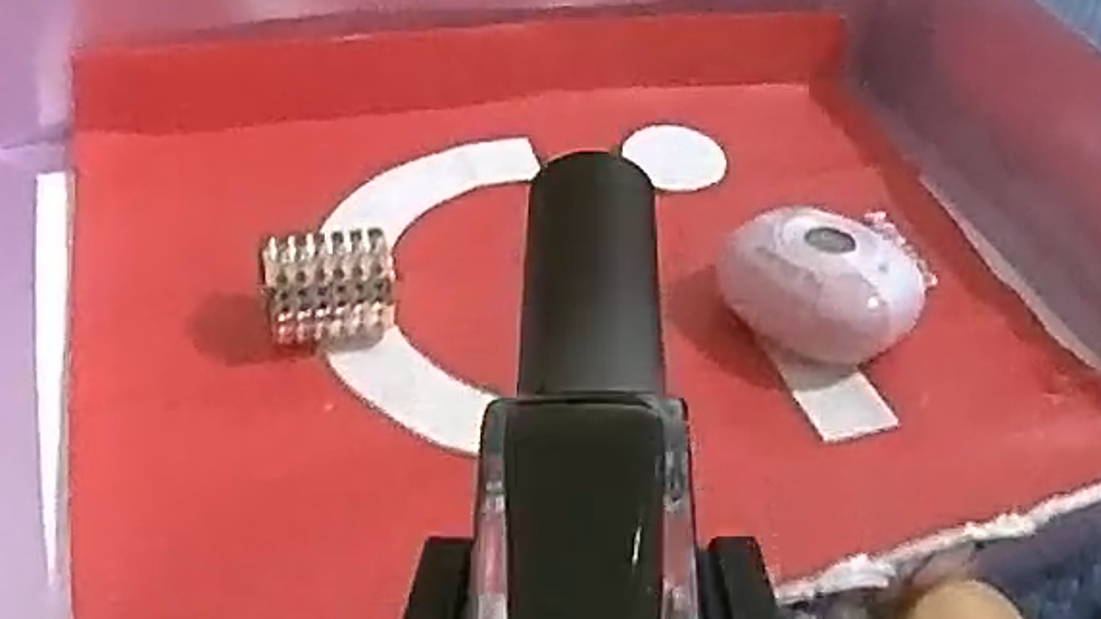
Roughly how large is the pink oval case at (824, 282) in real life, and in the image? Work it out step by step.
Actual size ≈ 4.9 cm
Opposite edges: (763, 212), (886, 352)
Apparent size = sqrt((886 - 763)^2 + (352 - 212)^2) = 186 px
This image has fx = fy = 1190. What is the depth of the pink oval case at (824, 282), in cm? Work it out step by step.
Depth = focal length * actual size / apparent size = 1190 * 4.9 / 186 = 31.3 cm
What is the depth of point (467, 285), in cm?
30.8
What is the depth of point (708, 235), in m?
0.340
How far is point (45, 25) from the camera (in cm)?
31.1
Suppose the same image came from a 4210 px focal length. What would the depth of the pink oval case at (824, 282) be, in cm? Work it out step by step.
Depth = focal length * actual size / apparent size = 4210 * 4.9 / 186 = 110.9 cm
